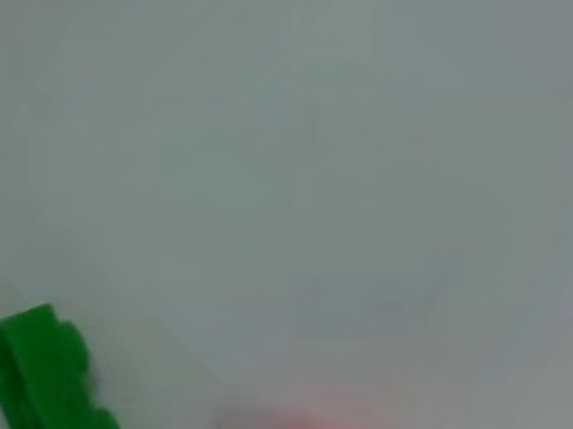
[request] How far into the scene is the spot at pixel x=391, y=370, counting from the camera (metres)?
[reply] 0.206
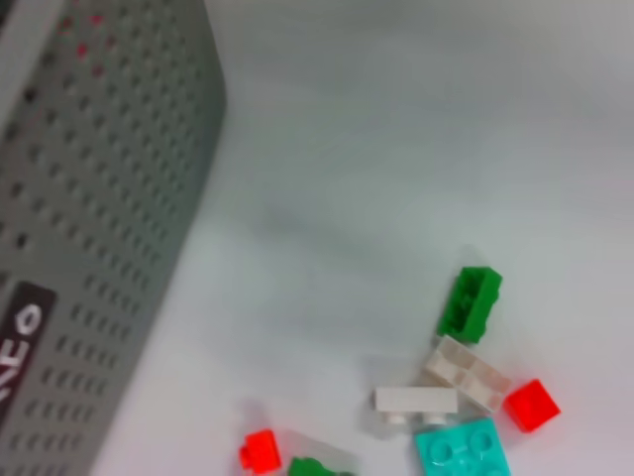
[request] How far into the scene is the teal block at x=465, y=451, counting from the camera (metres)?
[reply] 0.234
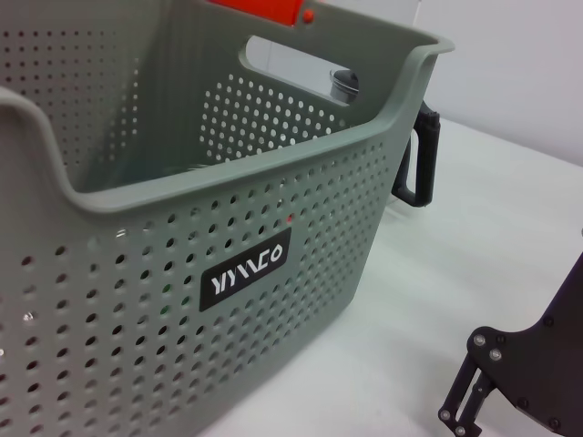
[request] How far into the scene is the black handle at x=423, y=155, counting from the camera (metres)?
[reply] 0.517
